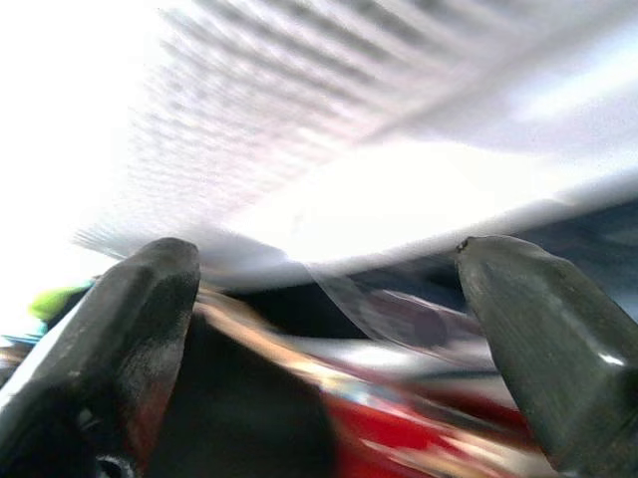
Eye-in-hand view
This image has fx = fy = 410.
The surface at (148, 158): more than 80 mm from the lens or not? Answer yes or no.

yes

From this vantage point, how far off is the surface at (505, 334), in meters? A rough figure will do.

0.08 m

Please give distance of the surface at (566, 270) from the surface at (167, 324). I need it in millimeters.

72 mm

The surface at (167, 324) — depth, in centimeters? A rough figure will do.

7 cm

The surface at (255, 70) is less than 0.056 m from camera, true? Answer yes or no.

no

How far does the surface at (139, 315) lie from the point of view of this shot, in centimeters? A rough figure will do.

6 cm

